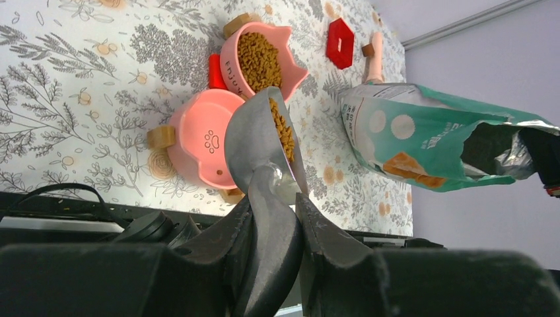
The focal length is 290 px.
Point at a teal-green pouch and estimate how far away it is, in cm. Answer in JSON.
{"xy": [434, 139], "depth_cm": 39.5}
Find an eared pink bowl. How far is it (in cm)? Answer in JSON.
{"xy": [277, 33], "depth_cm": 44.4}
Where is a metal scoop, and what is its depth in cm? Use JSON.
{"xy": [269, 178], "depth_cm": 14.3}
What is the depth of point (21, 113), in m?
0.26
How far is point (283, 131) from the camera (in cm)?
17.9
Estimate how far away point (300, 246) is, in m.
0.11
